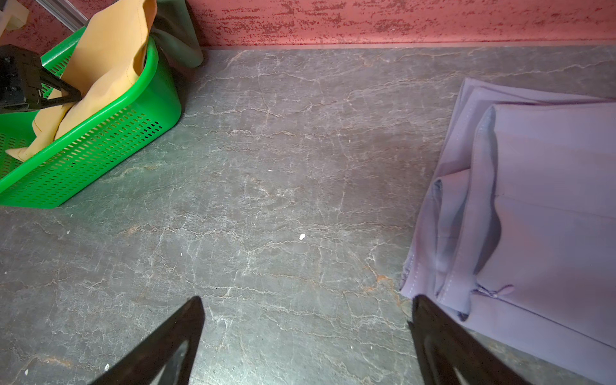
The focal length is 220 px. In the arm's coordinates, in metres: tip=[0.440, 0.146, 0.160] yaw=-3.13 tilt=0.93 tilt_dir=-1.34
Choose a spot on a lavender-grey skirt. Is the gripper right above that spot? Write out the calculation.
Lavender-grey skirt: pixel (533, 217)
Where the gripper would land: (345, 303)
Gap right in the picture ≈ 0.159 m
Gap up in the picture ≈ 0.060 m
Picture right, in the arm's axes = (cos(yaw), sin(yaw)) = (cos(-3.13), sin(-3.13)) = (-1.000, -0.012)
Picture up, in the arm's axes = (-sin(yaw), cos(yaw)) = (0.012, -1.000)
Move = gap right · picture right + gap up · picture up = 0.159 · (-1.000, -0.012) + 0.060 · (0.012, -1.000) = (-0.158, -0.062) m
New position = tip + move = (0.440, 0.146) + (-0.158, -0.062) = (0.282, 0.084) m
Length of the move = √((-0.158)² + (-0.062)²) = 0.170 m
Lined up (within 0.02 m)? 0.170 ≥ 0.02, so no
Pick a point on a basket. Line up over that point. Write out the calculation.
Basket: pixel (100, 149)
Where the gripper would land: (345, 303)
Gap right in the picture ≈ -0.360 m
Gap up in the picture ≈ 0.199 m
Picture right, in the arm's axes = (cos(yaw), sin(yaw)) = (cos(-3.13), sin(-3.13)) = (-1.000, -0.012)
Picture up, in the arm's axes = (-sin(yaw), cos(yaw)) = (0.012, -1.000)
Move = gap right · picture right + gap up · picture up = -0.360 · (-1.000, -0.012) + 0.199 · (0.012, -1.000) = (0.362, -0.195) m
New position = tip + move = (0.440, 0.146) + (0.362, -0.195) = (0.802, -0.049) m
Length of the move = √(0.362² + (-0.195)²) = 0.411 m
Lined up to begin with (within 0.02 m)? 0.411 ≥ 0.02, so no
